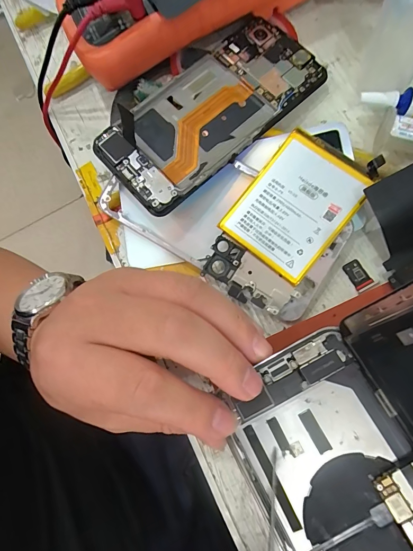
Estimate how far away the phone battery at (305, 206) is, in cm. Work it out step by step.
Edges: (341, 155), (259, 259)
Actual size across the view ≈ 8.0 cm
Size in pixels = sqrt((341 - 259)^2 + (259 - 155)^2) = 132 px
Focal length ≈ 330 px
Distance = focal length * actual size / size in pixels = 330 * 8.0 / 132 = 20.0 cm
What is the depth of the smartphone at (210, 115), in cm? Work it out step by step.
Edges: (114, 176), (286, 33)
Actual size across the view ≈ 14.7 cm
Size in pixels = sqrt((286 - 114)^2 + (176 - 33)^2) = 224 px
Distance = focal length * actual size / size in pixels = 330 * 14.7 / 224 = 21.7 cm
